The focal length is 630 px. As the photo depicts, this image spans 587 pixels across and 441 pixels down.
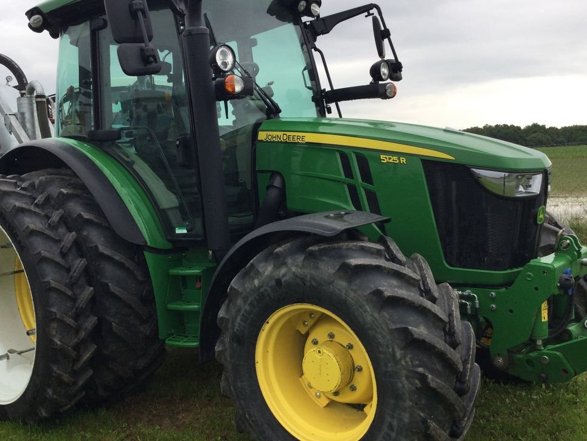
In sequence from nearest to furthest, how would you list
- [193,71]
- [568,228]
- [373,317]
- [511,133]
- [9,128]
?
[373,317]
[193,71]
[568,228]
[9,128]
[511,133]

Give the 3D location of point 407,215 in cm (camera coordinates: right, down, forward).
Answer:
(61, -3, 336)

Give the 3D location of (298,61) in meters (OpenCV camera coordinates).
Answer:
(0.04, -1.08, 4.28)

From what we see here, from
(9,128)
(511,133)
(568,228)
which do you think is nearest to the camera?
(568,228)

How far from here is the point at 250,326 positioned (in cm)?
304

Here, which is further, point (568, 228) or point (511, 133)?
point (511, 133)

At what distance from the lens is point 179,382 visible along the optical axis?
4.38 meters

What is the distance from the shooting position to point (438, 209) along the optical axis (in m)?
3.32

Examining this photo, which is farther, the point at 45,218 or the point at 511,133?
the point at 511,133

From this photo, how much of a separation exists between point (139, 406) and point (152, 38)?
2319 millimetres

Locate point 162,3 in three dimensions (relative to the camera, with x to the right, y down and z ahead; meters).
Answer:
(-0.76, -1.25, 3.61)

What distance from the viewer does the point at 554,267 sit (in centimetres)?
315

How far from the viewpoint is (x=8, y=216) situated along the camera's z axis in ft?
12.1

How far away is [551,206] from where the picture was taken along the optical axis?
12318 millimetres

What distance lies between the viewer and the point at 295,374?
3176 mm

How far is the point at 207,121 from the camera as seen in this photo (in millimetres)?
3458

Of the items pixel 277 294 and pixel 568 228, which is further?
pixel 568 228

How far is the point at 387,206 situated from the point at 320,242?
60 cm

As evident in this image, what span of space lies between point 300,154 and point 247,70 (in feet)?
2.45

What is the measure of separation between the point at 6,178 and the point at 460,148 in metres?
2.85

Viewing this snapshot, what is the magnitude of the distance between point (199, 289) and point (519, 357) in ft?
5.90

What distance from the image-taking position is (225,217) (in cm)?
358

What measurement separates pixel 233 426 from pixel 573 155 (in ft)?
35.4
